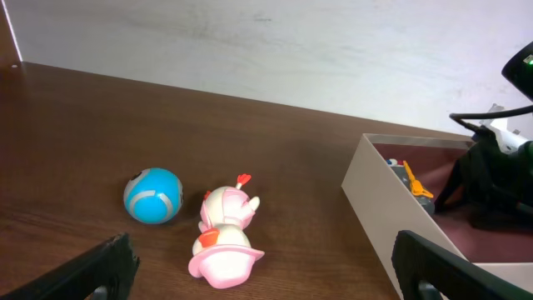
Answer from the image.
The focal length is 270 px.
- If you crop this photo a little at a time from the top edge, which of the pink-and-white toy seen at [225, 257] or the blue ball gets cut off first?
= the blue ball
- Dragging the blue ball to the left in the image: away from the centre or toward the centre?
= away from the centre
